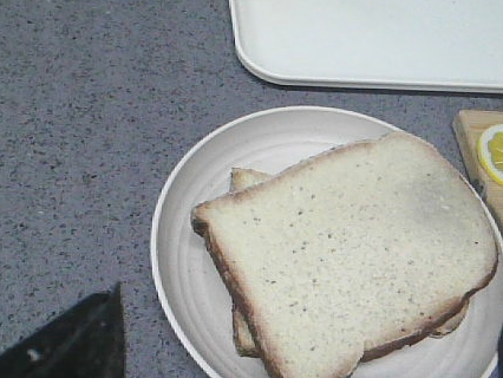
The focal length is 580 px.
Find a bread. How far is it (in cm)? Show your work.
Position in the image: (345, 256)
Edges: (308, 159), (403, 345)
Size in pixels = √((403 − 308)² + (345 − 159)²) = 209 px
Physical size ≈ 10.5 cm
Distance from the camera = focal length × physical size / size in pixels = 580 × 10.5 / 209 = 29.1 cm
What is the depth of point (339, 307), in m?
0.271
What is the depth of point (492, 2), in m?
0.523
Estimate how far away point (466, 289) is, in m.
0.285
